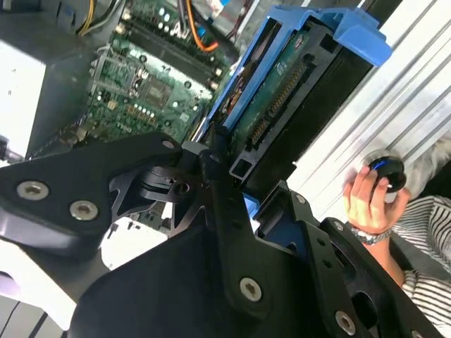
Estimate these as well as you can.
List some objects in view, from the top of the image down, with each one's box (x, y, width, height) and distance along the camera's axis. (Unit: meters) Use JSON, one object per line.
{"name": "green circuit board", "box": [229, 31, 79, 125], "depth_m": 0.127}
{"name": "green circuit board", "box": [82, 37, 130, 105], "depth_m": 0.439}
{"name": "silver wristwatch", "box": [351, 225, 41, 21], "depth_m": 0.545}

